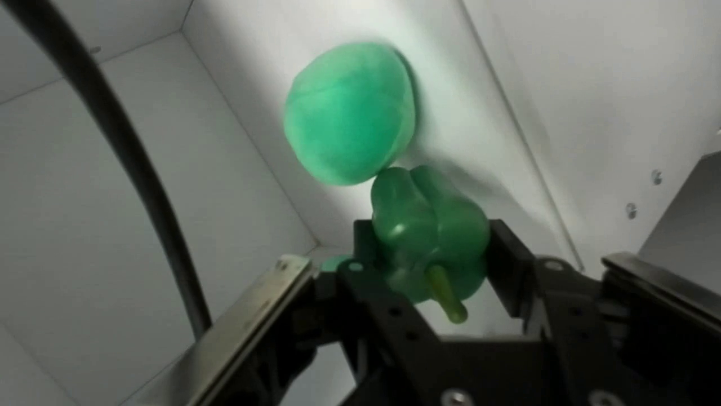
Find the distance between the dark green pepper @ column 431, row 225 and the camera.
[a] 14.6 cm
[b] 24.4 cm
a
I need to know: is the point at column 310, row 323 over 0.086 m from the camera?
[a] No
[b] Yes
b
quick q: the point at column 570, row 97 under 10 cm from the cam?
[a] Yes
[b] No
b
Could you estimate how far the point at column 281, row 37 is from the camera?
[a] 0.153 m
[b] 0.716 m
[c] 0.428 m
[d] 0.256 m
d
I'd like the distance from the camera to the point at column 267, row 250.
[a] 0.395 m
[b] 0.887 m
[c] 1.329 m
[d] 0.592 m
a
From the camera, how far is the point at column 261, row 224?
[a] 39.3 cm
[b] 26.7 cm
a
